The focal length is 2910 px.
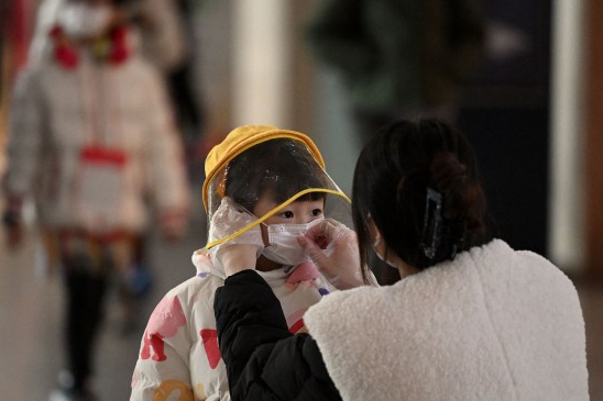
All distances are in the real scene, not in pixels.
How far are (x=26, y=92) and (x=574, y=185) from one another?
257 inches

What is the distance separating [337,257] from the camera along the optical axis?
15.3ft

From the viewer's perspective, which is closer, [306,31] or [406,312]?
[406,312]

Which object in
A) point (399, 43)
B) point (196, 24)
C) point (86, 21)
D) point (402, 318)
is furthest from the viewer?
point (196, 24)

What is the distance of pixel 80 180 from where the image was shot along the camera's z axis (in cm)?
950

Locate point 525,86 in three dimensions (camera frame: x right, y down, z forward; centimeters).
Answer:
(118, -61, 1542)

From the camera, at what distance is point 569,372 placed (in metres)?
4.19

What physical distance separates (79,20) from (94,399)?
128 centimetres

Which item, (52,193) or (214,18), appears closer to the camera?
(52,193)

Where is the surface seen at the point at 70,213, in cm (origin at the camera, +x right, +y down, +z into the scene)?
(-75, 4, 950)

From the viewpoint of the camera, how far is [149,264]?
14.7 m

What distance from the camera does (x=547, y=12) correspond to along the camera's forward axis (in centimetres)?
1540

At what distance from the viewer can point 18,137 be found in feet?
30.8

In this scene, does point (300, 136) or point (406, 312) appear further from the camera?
point (300, 136)

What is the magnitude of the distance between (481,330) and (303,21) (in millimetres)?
12392

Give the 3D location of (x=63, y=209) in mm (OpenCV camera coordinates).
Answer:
(-776, 29, 9490)

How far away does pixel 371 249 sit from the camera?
14.1 ft

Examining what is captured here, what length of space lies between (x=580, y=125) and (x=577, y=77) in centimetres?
26

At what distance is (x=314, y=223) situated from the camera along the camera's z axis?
15.5 feet

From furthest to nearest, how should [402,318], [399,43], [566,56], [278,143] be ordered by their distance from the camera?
[566,56]
[399,43]
[278,143]
[402,318]

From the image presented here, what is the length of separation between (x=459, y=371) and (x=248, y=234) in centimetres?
70

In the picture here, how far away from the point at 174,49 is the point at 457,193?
1053 cm

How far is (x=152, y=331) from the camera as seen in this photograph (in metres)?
4.70
